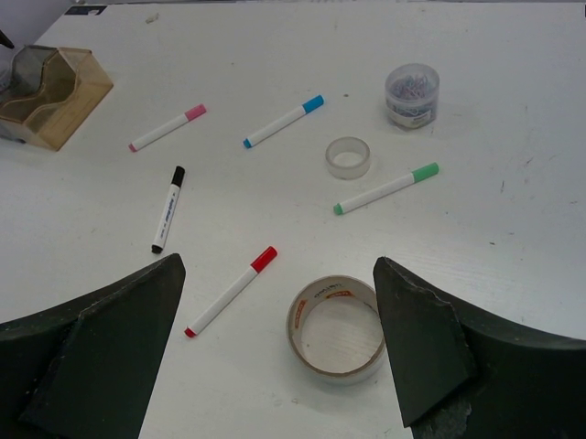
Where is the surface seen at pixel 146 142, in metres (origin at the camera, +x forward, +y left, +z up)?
(0.517, 0.212, 0.120)

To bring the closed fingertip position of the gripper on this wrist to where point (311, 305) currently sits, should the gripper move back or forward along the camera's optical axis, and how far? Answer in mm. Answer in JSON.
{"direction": "forward", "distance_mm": 189}

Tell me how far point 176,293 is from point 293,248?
0.249 meters

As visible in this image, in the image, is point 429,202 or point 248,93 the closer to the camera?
point 429,202

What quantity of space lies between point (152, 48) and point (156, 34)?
0.042 meters

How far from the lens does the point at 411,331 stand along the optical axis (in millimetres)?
106

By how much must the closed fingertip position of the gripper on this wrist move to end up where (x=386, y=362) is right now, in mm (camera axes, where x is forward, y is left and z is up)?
(163, -88, -104)

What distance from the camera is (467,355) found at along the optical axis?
0.241 ft

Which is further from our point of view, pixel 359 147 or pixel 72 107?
pixel 72 107

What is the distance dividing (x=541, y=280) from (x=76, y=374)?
363 millimetres

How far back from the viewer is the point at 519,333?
0.074 metres

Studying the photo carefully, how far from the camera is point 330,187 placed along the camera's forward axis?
41.6 cm

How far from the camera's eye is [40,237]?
0.473 m

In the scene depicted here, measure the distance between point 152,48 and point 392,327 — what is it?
0.697 metres

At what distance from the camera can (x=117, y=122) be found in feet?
1.843

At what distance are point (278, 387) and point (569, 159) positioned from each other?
14.71 inches

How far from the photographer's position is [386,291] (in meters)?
0.133

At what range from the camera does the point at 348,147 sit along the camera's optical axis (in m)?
0.431

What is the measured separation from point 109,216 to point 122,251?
2.53 inches

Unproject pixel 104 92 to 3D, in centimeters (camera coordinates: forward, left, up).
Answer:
(60.6, 32.1, 22.6)

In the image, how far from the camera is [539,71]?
43.7 centimetres

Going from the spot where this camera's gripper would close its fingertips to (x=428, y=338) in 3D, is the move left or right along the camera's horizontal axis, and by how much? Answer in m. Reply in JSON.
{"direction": "right", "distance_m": 0.042}

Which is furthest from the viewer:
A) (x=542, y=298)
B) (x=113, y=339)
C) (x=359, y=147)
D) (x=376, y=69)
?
(x=376, y=69)

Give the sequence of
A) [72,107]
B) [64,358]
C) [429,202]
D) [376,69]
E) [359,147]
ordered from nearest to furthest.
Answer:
[64,358] < [429,202] < [359,147] < [376,69] < [72,107]

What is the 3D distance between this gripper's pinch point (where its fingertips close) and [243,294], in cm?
23.5

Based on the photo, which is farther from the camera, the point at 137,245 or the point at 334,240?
the point at 137,245

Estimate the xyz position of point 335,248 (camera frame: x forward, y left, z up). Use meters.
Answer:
(0.377, -0.044, -0.024)
